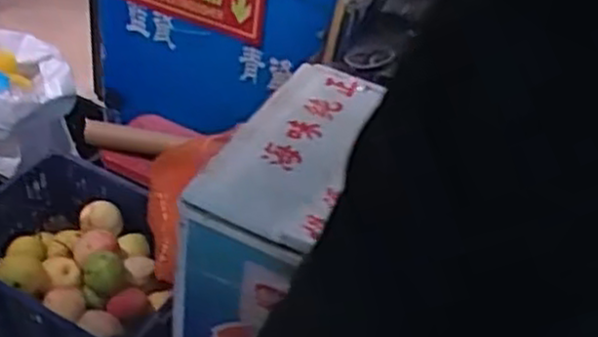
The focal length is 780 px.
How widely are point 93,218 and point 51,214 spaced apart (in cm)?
14.9

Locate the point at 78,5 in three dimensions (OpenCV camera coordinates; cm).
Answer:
(-78.4, -58.0, 274.0)

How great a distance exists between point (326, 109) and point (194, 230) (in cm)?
29.1

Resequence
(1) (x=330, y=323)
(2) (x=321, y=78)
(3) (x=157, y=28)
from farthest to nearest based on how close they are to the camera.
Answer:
(3) (x=157, y=28), (2) (x=321, y=78), (1) (x=330, y=323)

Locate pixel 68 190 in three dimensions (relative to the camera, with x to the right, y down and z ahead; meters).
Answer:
(-0.445, 0.043, 1.489)

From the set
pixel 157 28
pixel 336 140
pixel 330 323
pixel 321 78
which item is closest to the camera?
pixel 330 323

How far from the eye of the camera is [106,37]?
151.2 centimetres

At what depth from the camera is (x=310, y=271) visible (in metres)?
0.911

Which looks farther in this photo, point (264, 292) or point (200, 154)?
point (200, 154)

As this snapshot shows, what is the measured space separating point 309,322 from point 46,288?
0.541m

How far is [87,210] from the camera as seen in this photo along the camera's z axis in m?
1.449

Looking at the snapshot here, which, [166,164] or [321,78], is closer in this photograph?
[321,78]

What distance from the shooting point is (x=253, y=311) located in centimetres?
100.9

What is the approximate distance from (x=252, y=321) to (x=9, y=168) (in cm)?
85.6

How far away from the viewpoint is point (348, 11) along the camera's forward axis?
125.1 centimetres

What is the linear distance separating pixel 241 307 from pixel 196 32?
0.567 metres

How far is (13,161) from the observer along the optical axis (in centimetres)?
163.1

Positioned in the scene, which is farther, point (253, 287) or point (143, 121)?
point (143, 121)

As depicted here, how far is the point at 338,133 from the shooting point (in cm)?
108.3

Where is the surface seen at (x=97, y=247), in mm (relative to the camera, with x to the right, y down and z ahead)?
(-349, 137, 1331)

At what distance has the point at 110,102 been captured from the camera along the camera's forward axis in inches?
63.69

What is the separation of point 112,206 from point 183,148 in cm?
19.7

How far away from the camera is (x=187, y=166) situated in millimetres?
1344
